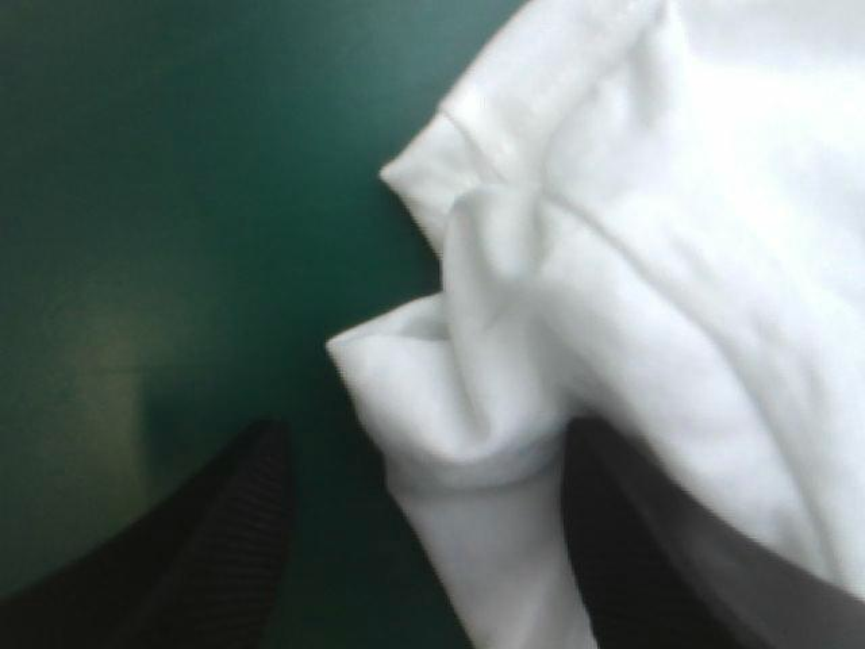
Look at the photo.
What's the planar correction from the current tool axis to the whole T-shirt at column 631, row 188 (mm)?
33 mm to the right; 48 mm up
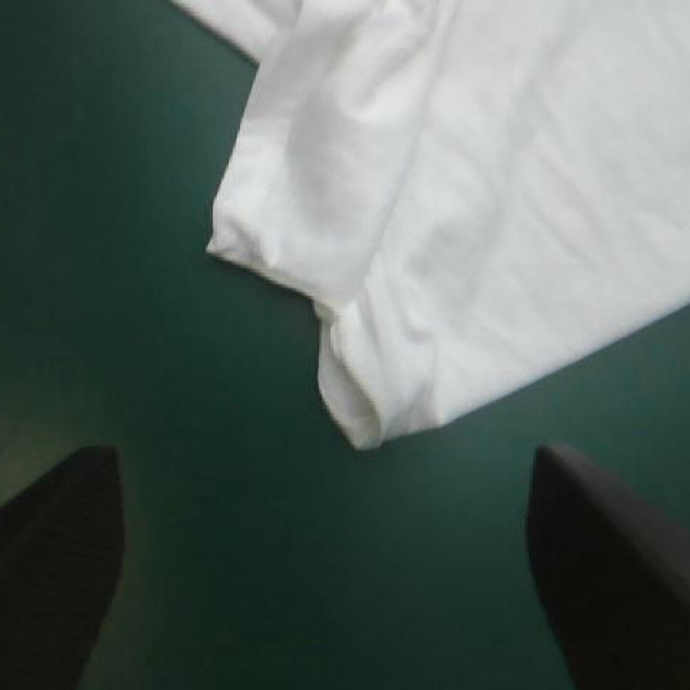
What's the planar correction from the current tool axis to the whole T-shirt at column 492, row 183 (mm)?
69 mm to the right; 17 mm up
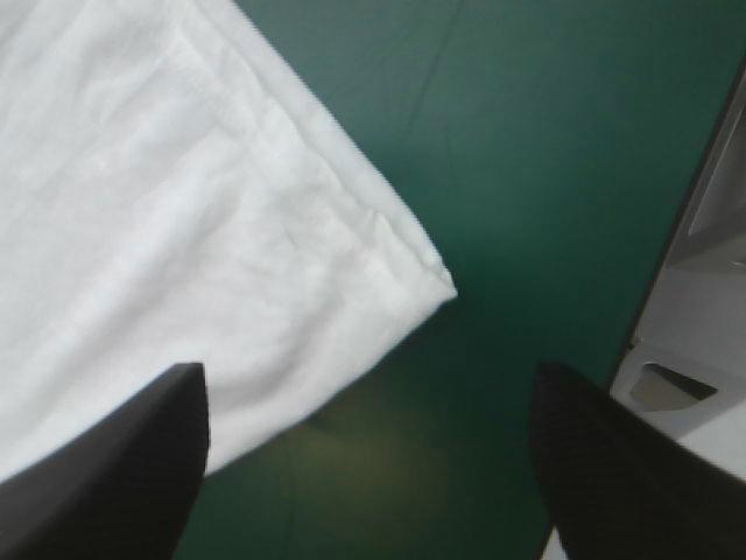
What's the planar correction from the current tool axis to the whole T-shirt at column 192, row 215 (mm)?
59 mm to the left; 15 mm up
